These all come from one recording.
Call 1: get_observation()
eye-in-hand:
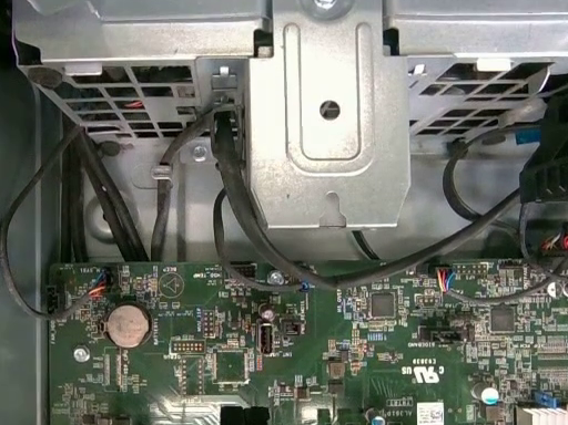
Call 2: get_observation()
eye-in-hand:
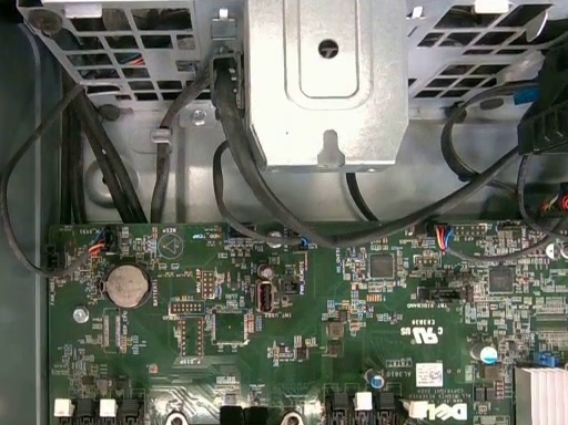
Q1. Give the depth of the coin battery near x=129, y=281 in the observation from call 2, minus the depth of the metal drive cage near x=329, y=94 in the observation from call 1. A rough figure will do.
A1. 76 mm

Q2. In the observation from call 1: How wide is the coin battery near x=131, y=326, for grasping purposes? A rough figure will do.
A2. 22 mm

